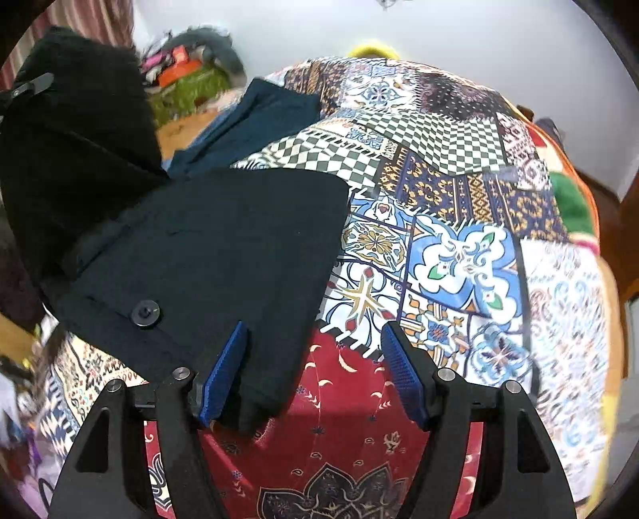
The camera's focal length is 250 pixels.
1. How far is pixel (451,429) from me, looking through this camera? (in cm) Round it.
5 cm
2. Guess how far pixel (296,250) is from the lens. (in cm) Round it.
17 cm
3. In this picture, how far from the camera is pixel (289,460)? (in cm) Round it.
9 cm
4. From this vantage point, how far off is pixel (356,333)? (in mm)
148 mm
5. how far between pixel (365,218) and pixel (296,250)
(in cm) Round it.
10 cm
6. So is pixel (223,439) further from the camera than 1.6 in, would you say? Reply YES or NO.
YES
